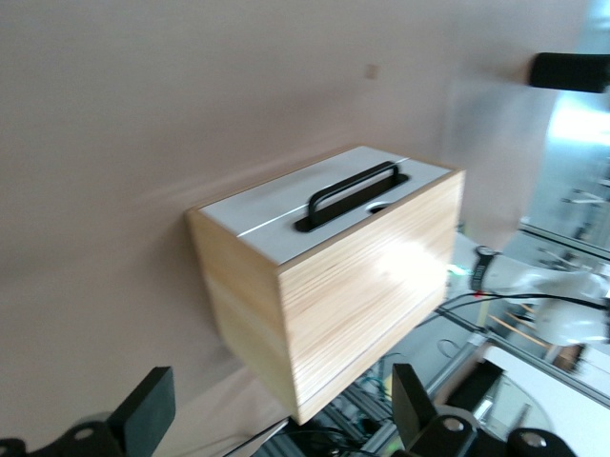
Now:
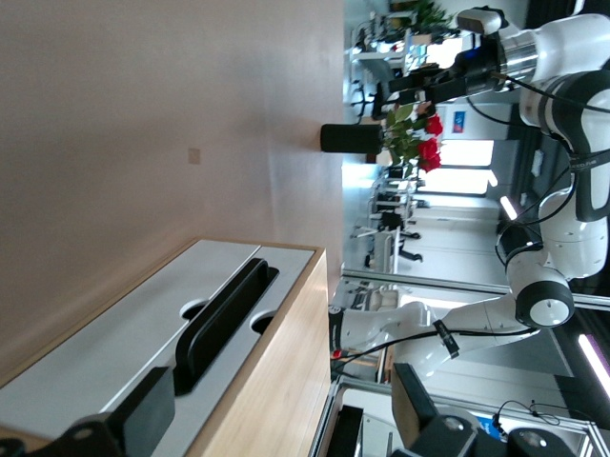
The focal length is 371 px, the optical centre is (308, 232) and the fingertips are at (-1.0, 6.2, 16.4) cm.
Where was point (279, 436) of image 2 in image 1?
[372, 299]
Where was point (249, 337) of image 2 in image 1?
[362, 214]
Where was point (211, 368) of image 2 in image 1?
[327, 224]
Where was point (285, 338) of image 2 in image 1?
[393, 225]
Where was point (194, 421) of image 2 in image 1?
[304, 246]
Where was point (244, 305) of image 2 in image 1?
[370, 194]
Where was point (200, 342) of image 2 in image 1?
[327, 208]
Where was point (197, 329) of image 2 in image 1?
[324, 194]
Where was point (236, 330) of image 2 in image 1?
[356, 208]
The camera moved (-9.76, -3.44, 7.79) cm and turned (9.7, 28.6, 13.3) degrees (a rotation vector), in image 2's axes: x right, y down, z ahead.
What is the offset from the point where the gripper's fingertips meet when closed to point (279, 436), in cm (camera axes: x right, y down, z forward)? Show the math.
In image 1: (372, 299)
Lens distortion: small
Without the rotation = (372, 299) rotated by (-9.7, -28.6, -13.3) degrees = (205, 375)
Disparity in x = 205 - 279 = -74 px
Pixels from centre = 205 - 308 = -103 px
Depth = (focal length × move right - pixels from centre × move ahead) / disparity = (371 × (-9.76) - (-103) × 7.79) / (-74) = (-3620.96 - (-802.37)) / (-74) = -2818.59 / (-74) = 38.1 cm
Right of the camera ≈ -2.9 cm
Down from the camera ≈ 21.2 cm
From the fingertips = (right, down, depth) - fingertips = (-2.9, 21.2, 38.1) - (-1.0, 6.2, 16.4) = (-1.9, 15.0, 21.7) cm
Between the fingers? no
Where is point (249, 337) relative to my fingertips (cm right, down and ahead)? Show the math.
In image 1: (362, 214)
Lens distortion: small
Without the rotation = (362, 214) rotated by (-9.7, -28.6, -13.3) degrees = (173, 289)
Disparity in x = 173 - 249 = -76 px
Pixels from centre = 173 - 308 = -135 px
Depth = (focal length × move right - pixels from centre × move ahead) / disparity = (371 × (-9.76) - (-135) × 7.79) / (-76) = (-3620.96 - (-1051.65)) / (-76) = -2569.31 / (-76) = 33.8 cm
Right of the camera = (x - centre x) × depth / focal length = (249 - 308) × 33.8 / 371 = -5.4 cm
Down from the camera = (y - centre y) × depth / focal length = (337 - 232) × 33.8 / 371 = 9.6 cm
From the fingertips = (right, down, depth) - fingertips = (-5.4, 9.6, 33.8) - (-1.0, 6.2, 16.4) = (-4.4, 3.4, 17.4) cm
Between the fingers? no
